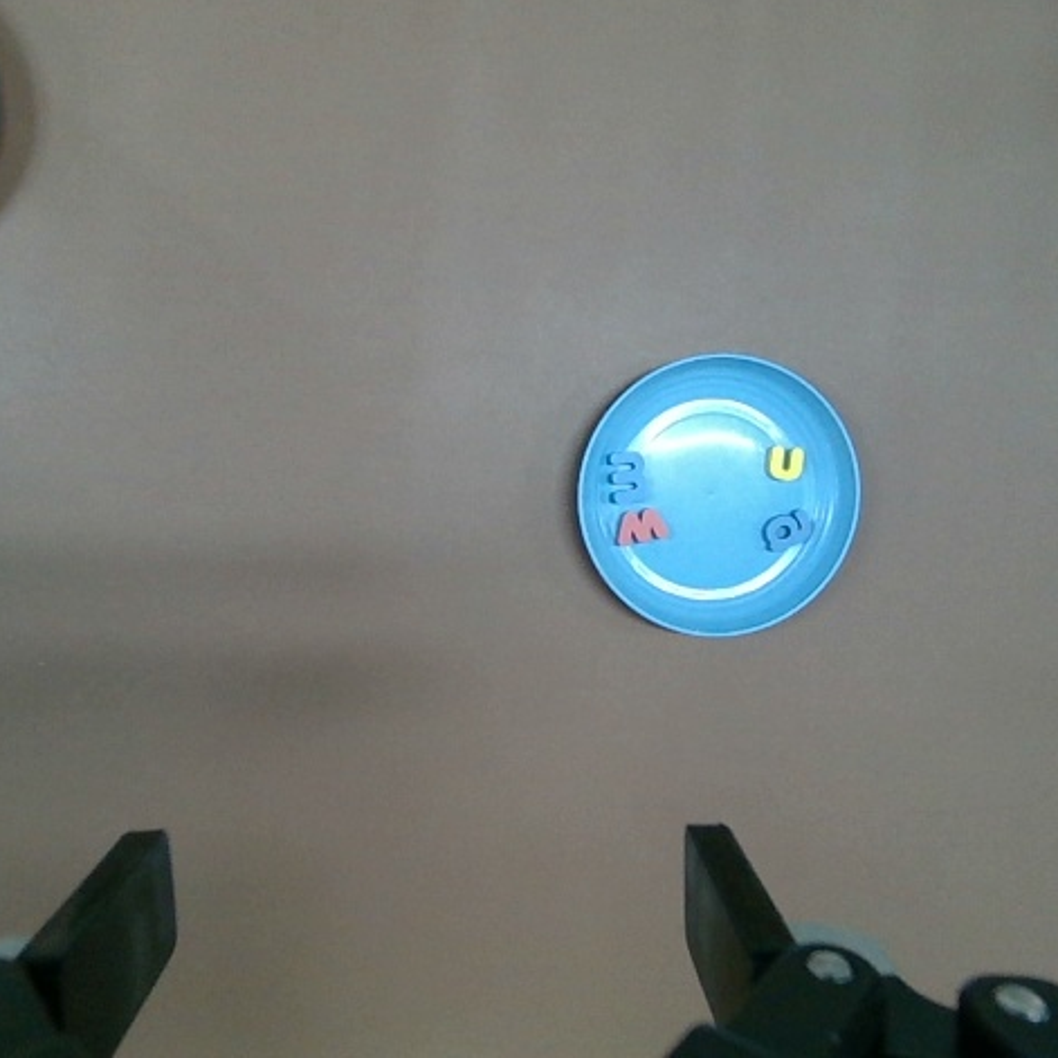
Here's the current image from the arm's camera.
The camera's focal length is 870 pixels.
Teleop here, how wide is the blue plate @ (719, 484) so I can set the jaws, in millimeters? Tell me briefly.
About 196 millimeters.
